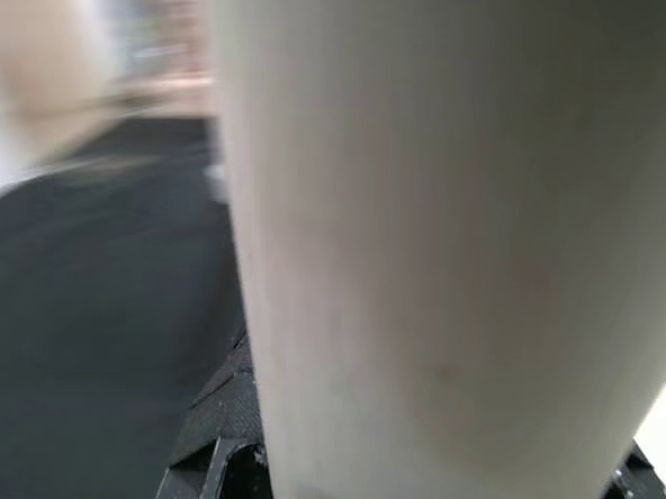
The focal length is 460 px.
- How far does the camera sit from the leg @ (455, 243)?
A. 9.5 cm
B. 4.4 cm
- B.
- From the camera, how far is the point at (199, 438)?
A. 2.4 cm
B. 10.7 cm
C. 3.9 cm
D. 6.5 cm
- D.
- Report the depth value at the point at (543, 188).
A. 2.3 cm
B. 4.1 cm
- B.
